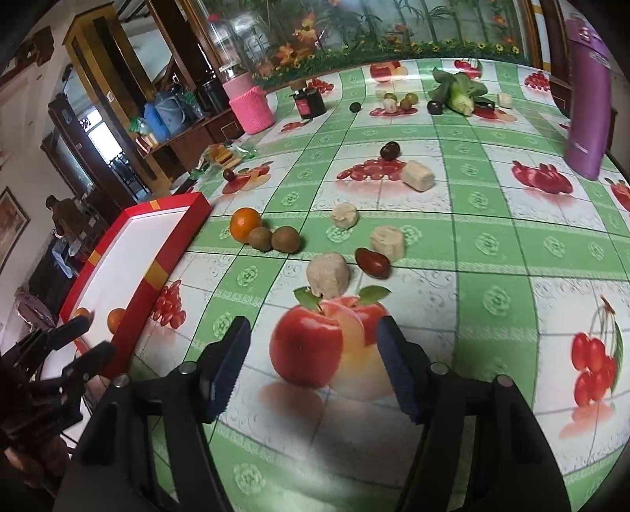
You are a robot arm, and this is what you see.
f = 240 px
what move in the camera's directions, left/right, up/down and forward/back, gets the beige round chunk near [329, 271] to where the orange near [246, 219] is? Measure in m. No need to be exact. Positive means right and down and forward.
[-0.07, -0.04, 0.07]

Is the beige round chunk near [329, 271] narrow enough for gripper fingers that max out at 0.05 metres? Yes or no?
Yes.

